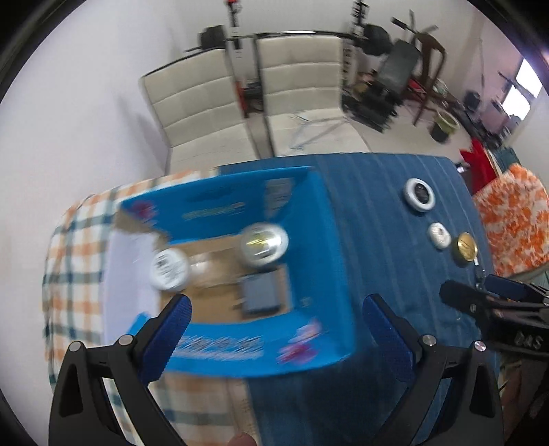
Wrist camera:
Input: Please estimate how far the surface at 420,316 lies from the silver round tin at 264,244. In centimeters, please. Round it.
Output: around 30 cm
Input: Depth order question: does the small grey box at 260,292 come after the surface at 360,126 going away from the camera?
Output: nope
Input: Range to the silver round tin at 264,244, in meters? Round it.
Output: around 0.29 m
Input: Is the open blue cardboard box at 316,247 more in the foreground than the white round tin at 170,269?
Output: yep
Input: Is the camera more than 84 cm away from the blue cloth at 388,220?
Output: nope
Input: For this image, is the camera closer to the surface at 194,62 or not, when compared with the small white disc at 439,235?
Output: nope
